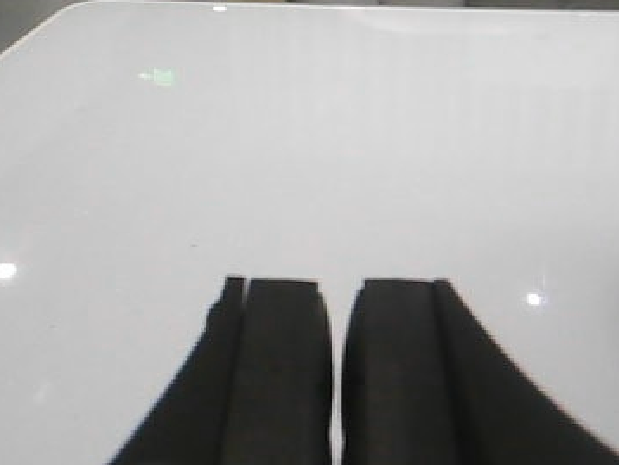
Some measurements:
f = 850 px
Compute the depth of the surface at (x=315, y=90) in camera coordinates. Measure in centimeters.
The surface at (x=315, y=90) is at a depth of 66.2 centimeters.
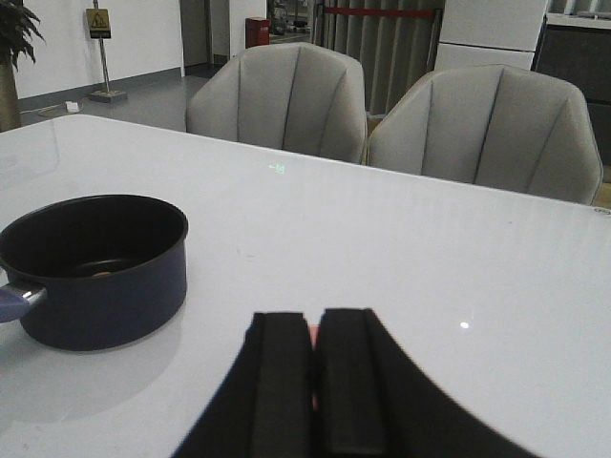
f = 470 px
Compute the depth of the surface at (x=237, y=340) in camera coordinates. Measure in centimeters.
The surface at (x=237, y=340) is at a depth of 45.8 centimeters.
